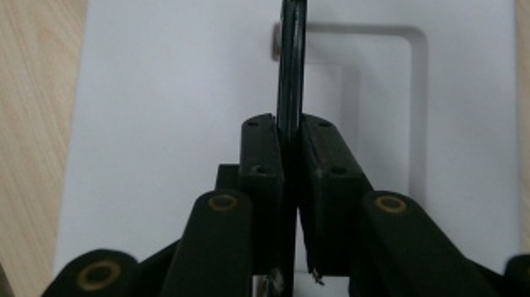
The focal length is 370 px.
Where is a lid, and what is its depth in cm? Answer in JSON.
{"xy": [178, 83], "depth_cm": 17.3}
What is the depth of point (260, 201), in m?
0.075
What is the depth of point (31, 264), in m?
0.174
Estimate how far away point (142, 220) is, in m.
0.166
